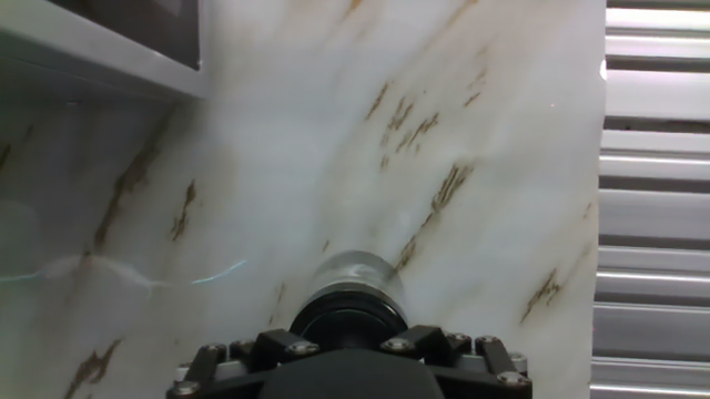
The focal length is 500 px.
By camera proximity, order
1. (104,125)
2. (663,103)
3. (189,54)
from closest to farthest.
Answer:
(189,54) < (663,103) < (104,125)

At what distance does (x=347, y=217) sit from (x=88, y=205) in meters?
0.185

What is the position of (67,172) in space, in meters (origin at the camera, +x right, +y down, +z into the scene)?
(-0.206, -0.016, 0.356)

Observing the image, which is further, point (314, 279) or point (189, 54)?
point (314, 279)

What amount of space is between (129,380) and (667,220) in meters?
0.392

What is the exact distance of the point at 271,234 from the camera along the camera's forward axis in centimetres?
35.1

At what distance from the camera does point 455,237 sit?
344mm

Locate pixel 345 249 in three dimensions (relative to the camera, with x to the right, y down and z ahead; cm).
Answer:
(-0.9, 3.8, 34.8)

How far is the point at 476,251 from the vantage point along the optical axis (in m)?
0.344

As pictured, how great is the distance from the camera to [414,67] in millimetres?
336

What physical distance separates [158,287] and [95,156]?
0.335 feet

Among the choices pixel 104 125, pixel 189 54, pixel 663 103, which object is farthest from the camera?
pixel 104 125

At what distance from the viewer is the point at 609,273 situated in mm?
342

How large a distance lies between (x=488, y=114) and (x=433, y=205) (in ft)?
0.234

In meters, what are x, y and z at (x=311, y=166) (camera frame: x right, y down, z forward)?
(-0.033, -0.019, 0.346)

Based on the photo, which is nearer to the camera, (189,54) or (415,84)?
(189,54)

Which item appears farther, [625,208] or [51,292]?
[51,292]

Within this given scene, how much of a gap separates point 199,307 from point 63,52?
0.222 meters

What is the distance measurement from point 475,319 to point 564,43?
0.194 meters

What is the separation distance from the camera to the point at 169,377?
36.3 cm

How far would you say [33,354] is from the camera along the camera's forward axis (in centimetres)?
36.7

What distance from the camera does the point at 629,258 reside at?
341 mm

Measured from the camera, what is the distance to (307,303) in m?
0.253
